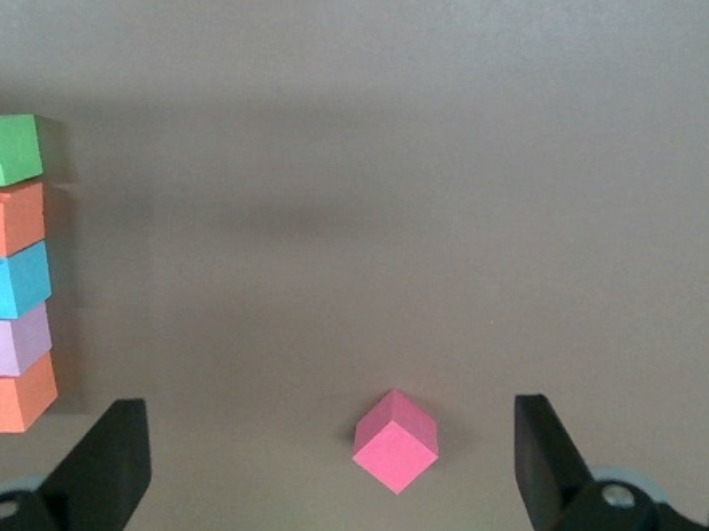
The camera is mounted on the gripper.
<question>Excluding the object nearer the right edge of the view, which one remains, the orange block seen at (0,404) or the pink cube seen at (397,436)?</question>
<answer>the orange block</answer>
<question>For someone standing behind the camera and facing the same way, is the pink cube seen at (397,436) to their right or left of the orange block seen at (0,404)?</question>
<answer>right</answer>
